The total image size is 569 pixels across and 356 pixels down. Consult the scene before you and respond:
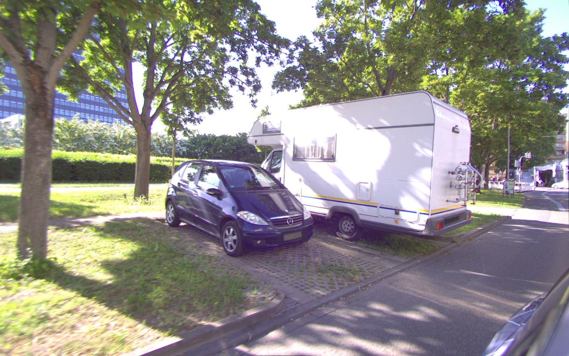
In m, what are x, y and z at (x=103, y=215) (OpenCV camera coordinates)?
(-4.34, 0.96, 7.20)

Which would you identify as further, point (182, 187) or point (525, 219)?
point (525, 219)

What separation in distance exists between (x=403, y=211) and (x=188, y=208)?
14.2 ft

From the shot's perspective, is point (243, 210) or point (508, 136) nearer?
point (243, 210)

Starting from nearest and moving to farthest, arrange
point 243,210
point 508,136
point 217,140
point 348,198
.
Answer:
point 243,210 < point 348,198 < point 508,136 < point 217,140

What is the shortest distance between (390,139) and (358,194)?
4.16 feet

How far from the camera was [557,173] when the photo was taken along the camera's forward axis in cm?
7550

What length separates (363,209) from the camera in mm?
6071

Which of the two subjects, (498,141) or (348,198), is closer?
(348,198)

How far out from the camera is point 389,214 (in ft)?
18.6

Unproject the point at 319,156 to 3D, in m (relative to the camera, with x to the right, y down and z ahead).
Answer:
(0.91, -0.40, 6.95)

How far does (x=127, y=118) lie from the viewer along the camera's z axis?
10.7 m

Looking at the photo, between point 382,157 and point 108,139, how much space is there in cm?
3878

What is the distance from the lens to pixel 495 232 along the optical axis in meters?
8.07

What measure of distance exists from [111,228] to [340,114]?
17.5 feet

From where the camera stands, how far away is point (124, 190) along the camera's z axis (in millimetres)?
13325

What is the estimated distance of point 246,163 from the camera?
6.45 m

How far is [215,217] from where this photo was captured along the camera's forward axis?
543cm

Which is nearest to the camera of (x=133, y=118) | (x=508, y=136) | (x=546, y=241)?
(x=546, y=241)

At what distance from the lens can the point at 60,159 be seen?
1718 cm

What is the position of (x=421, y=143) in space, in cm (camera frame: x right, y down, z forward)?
(252, -53, 525)

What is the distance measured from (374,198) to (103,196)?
10934mm

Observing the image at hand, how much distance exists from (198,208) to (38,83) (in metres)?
3.11
